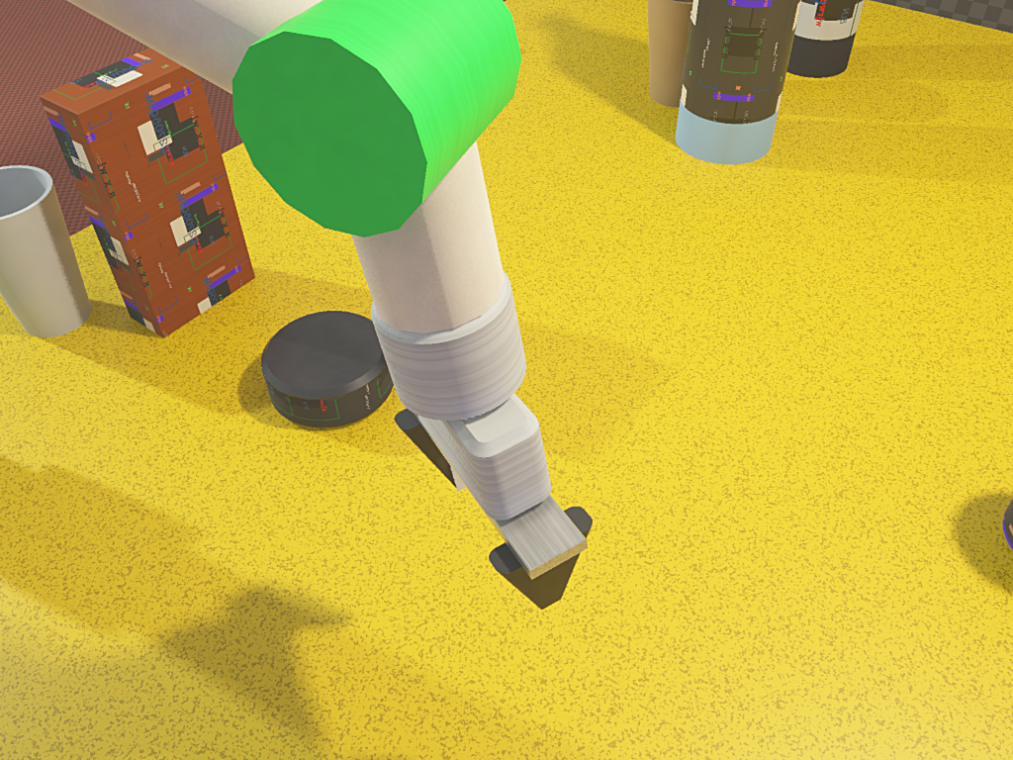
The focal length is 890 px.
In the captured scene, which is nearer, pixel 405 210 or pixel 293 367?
pixel 405 210

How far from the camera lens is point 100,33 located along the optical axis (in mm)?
2696

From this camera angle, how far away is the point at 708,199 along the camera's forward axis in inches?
30.14

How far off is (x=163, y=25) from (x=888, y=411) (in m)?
0.501

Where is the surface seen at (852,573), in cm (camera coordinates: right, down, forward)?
(19.3, 10.8, 49.8)

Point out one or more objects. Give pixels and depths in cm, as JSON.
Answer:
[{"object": "box", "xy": [153, 186], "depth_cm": 58.9}]

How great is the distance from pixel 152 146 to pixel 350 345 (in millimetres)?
179

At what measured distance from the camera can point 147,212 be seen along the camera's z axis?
593mm

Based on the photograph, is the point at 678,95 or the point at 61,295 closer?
the point at 61,295

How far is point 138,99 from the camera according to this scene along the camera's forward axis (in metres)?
0.553

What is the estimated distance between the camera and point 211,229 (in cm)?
64.2

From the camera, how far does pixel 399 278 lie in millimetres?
266

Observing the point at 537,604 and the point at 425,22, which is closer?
the point at 425,22

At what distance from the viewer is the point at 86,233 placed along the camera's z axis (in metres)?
0.748

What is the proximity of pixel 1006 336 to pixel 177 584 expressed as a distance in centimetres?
57.4

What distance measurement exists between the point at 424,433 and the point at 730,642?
0.692 ft

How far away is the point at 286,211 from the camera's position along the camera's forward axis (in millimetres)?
765

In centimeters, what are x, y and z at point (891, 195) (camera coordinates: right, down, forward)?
(33.0, -15.8, 76.5)
